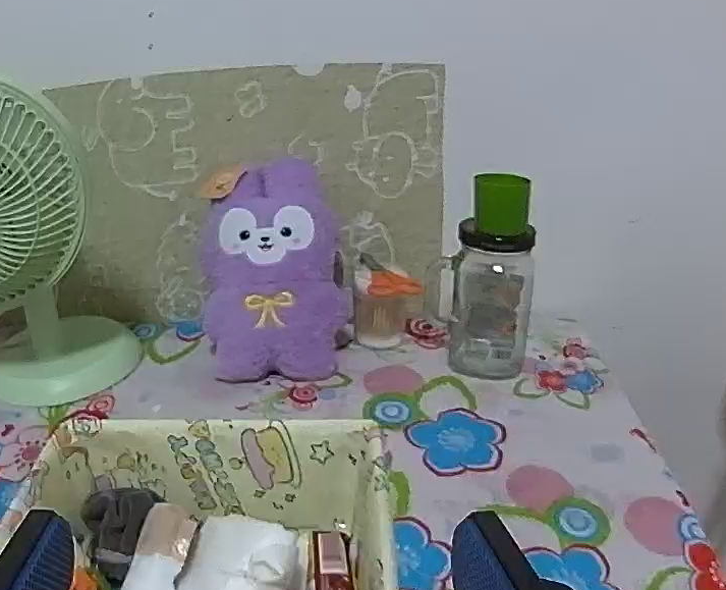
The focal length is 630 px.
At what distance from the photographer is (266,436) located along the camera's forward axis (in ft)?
1.166

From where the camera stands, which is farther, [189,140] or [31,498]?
[189,140]

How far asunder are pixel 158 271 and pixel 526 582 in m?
0.664

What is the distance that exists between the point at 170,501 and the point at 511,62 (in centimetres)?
53.7

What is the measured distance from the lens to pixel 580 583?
36.0 centimetres

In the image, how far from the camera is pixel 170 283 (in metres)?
0.703

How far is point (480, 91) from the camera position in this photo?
0.636 m

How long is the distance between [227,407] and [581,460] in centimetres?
31.2

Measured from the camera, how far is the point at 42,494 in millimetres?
302

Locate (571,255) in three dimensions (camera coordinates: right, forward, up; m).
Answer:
(0.245, 0.708, 0.049)

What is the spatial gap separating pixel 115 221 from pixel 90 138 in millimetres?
101

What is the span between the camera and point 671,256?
0.712m

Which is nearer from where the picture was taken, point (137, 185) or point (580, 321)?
point (137, 185)

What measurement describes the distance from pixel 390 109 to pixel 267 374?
0.987ft

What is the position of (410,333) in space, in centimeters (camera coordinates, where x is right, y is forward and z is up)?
(5.2, 68.4, -4.2)

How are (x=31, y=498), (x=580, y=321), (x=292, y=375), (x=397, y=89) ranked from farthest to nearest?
(x=580, y=321)
(x=397, y=89)
(x=292, y=375)
(x=31, y=498)

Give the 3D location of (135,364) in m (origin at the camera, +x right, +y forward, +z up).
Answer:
(-0.233, 0.616, -0.070)

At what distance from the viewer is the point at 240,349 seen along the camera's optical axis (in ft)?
1.884

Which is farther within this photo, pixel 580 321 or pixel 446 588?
pixel 580 321

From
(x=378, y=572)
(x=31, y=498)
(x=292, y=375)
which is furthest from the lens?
(x=292, y=375)

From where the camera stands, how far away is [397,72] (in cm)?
62.6

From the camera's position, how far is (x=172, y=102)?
0.625 meters

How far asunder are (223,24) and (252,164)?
0.154 metres
